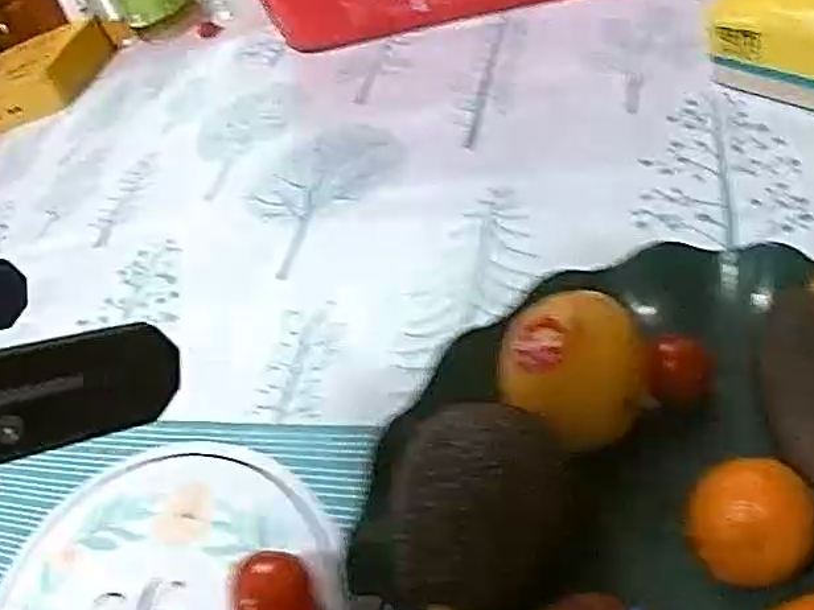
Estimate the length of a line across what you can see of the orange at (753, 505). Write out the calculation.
Real size ≈ 3.9 cm
Endpoints: (753, 458), (753, 586)
Size in pixels = 586 − 458 = 128 px
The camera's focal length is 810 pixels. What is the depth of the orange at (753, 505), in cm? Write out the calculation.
Distance = focal length × real size / size in pixels = 810 × 3.9 / 128 = 24.7 cm
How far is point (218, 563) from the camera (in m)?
0.315
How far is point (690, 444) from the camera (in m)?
0.287
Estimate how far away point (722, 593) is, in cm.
25.3
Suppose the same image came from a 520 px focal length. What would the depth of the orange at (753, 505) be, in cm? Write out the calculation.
Distance = focal length × real size / size in pixels = 520 × 3.9 / 128 = 15.8 cm
